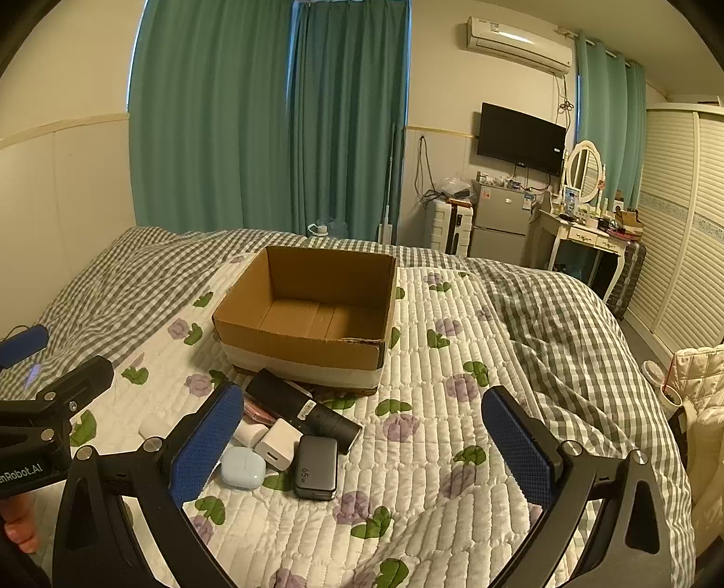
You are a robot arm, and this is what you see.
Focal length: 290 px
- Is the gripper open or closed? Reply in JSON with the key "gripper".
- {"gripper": "open"}
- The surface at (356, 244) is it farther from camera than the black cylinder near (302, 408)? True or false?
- True
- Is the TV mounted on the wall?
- Yes, it's on the wall.
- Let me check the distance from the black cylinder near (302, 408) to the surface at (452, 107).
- 229.4 cm
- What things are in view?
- A bed with a cardboard box and several small items on it, teal curtains, an air conditioner, a TV, a small fridge, a suitcase, a dressing table with a mirror, and a wardrobe.
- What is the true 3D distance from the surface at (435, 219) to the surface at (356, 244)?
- 123.9 cm
